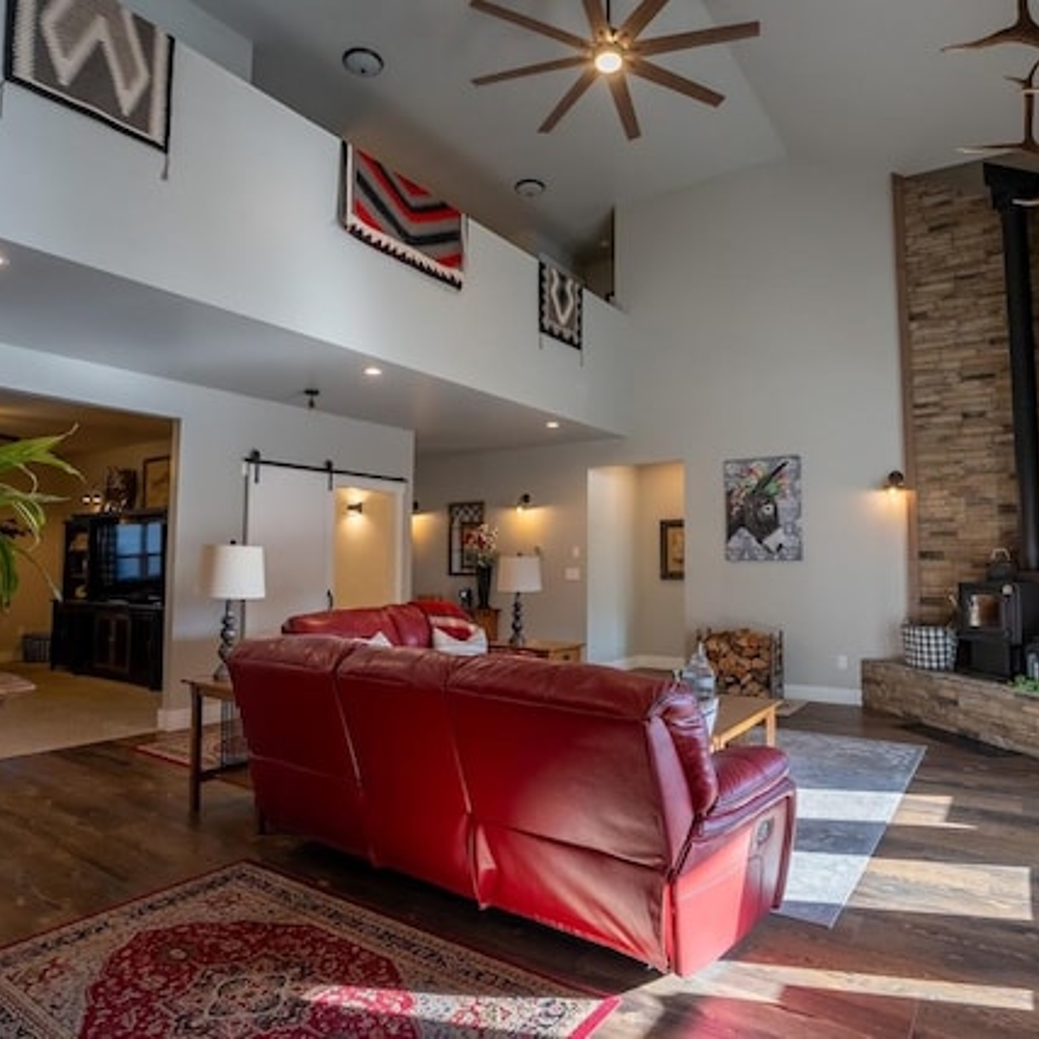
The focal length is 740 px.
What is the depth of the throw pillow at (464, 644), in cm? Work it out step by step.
Endpoints: (432, 641), (487, 641)
True size ≈ 38.0 cm
Size in the image = 487 - 432 = 55 px
Distance from the camera = focal length · true size / size in the image = 740 · 38.0 / 55 = 511.3 cm
